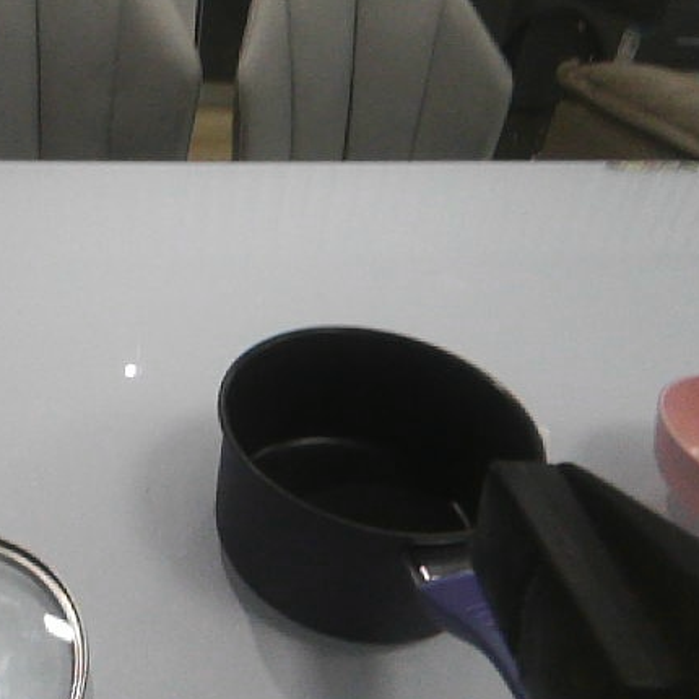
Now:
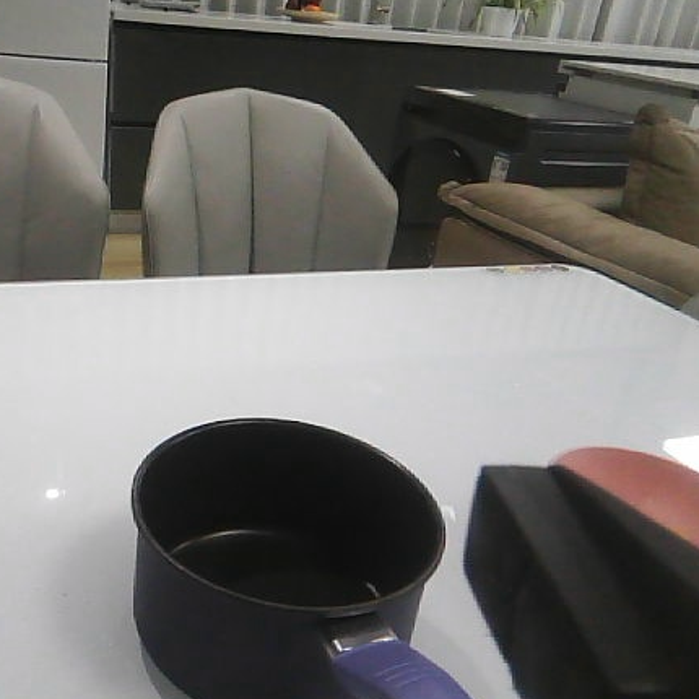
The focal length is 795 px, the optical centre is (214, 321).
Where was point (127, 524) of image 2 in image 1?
[213, 424]
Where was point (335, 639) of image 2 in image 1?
[422, 566]
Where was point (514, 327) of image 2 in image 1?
[632, 232]
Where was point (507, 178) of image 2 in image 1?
[636, 57]
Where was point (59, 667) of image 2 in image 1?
[141, 560]
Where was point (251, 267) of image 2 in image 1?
[345, 149]
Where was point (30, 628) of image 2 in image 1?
[114, 519]
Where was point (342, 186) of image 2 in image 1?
[452, 63]
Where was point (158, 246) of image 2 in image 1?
[249, 122]
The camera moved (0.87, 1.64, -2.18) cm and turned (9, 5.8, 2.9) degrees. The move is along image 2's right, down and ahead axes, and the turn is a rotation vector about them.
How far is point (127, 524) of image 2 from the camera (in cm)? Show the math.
Match in image 1: (213, 424)
Lens distortion: small
Without the rotation = (213, 424) rotated by (-9, -5.8, -2.9) degrees = (139, 558)
Disparity in y = 558 − 524 = 34 px
Pixels from centre = 558 − 321 = 237 px
Depth = (focal length × move down − pixels from centre × move ahead) / disparity = (795 × 1.64 − 237 × (-2.18)) / 34 = (1303.8 − (-516.66)) / 34 = 1820.46 / 34 = 53.5 cm
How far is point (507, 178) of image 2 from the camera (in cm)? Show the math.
Match in image 1: (636, 57)
Lens distortion: small
Without the rotation = (636, 57) rotated by (-9, -5.8, -2.9) degrees = (514, 181)
Disparity in x = 514 − 507 = 7 px, too small to triangulate
Depth ≈ 198.3 cm
